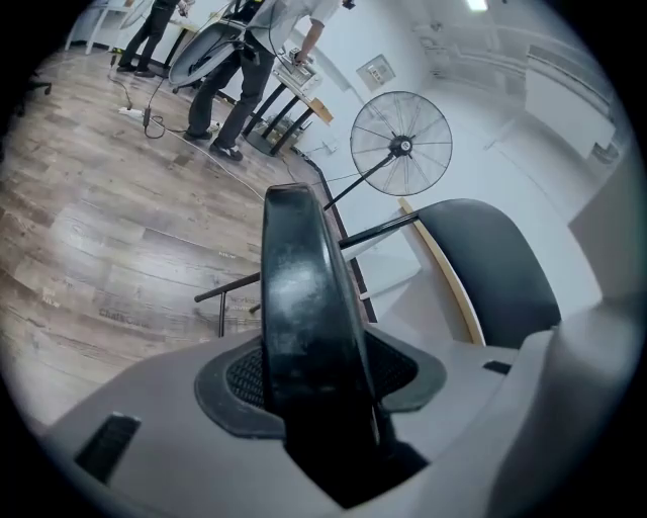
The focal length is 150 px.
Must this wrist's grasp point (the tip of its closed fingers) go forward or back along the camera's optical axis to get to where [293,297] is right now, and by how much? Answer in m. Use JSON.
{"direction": "back", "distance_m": 0.023}

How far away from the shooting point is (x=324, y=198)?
7.733 ft

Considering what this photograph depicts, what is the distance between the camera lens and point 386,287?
1.452m

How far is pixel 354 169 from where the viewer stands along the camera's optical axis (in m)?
2.291

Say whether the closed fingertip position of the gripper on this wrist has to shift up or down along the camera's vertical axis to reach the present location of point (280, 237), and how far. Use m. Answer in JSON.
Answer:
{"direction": "up", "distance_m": 0.066}

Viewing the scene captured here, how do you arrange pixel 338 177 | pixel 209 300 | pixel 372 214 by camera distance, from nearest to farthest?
pixel 209 300
pixel 372 214
pixel 338 177

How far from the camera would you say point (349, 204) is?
7.046 feet

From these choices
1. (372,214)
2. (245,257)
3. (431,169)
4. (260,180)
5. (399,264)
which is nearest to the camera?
(245,257)

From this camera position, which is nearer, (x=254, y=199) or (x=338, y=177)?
(x=254, y=199)

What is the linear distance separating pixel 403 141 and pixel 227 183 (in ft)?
4.276

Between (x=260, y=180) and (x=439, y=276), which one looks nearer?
(x=439, y=276)

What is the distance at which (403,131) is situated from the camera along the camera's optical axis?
85.9cm

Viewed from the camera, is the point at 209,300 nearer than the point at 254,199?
Yes

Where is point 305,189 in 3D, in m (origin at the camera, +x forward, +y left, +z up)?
(0.118, 0.013, 0.054)

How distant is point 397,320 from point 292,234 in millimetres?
1536

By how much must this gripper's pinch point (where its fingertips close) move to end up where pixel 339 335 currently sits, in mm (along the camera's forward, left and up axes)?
(-32, -2, 10)

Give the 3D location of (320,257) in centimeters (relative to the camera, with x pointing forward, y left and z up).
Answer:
(9.6, 0.0, -0.1)

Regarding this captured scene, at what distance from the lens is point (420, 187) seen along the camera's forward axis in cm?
106.7

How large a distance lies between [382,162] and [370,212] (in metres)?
0.851

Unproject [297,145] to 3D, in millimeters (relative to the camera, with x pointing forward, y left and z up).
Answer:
(2449, 438, 2052)

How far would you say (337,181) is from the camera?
2476 mm

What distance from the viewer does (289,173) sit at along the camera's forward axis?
1.818m

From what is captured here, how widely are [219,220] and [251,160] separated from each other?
3.023ft

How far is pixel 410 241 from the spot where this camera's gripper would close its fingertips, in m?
0.501

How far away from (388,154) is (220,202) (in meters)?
1.256

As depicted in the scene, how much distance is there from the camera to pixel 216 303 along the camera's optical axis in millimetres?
564

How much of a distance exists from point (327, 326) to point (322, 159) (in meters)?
3.336
